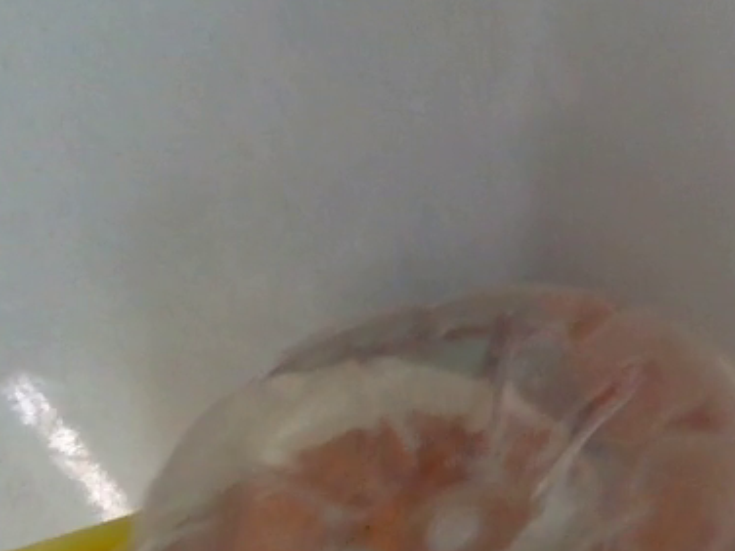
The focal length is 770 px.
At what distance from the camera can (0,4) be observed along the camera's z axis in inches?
3.61

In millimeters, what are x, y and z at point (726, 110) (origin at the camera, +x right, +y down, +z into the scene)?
(45, -21, 91)

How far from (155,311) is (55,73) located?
0.031 m

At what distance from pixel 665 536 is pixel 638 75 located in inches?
2.22

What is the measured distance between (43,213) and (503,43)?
6.0 cm

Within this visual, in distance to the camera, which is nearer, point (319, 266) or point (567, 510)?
point (567, 510)

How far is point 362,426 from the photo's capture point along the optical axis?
70mm

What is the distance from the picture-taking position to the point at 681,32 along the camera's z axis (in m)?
0.088

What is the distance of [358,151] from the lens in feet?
0.312

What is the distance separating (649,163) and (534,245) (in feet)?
0.059

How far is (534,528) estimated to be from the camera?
0.062m

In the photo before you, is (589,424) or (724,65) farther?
(724,65)

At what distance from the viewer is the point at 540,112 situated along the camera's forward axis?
0.092 meters

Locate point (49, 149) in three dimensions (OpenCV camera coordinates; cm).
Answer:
(-3.7, -1.5, 9.7)

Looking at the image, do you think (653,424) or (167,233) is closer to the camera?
(653,424)

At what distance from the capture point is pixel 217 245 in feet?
0.327

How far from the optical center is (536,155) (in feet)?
0.309

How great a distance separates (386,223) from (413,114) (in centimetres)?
1.4

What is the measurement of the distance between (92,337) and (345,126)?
4.3 centimetres

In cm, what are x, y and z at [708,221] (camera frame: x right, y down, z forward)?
(4.5, -0.7, 9.6)

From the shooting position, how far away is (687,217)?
9.6 cm
